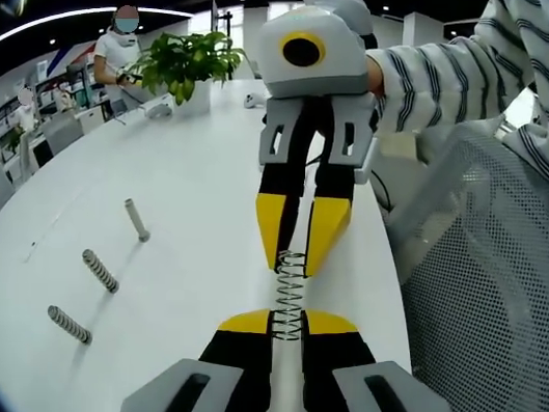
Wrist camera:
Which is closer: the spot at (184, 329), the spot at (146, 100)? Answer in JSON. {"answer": "spot at (184, 329)"}
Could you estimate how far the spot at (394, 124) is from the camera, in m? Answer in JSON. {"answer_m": 0.209}
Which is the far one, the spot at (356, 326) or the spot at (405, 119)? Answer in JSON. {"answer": "spot at (405, 119)"}
